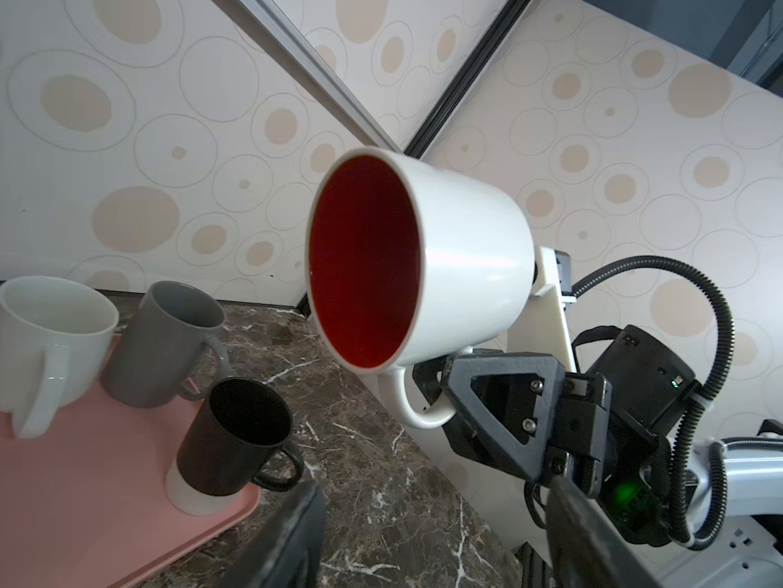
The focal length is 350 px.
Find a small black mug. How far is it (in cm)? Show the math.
Pixel: (235, 438)
Endpoints: (209, 389), (240, 489)
Size in pixels = sqrt((240 - 209)^2 + (489 - 389)^2) = 105 px
Actual size ≈ 9.7 cm
Distance = focal length * actual size / size in pixels = 350 * 9.7 / 105 = 32.3 cm
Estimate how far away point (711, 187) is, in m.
0.67
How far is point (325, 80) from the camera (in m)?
0.55
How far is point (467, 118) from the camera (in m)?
0.84
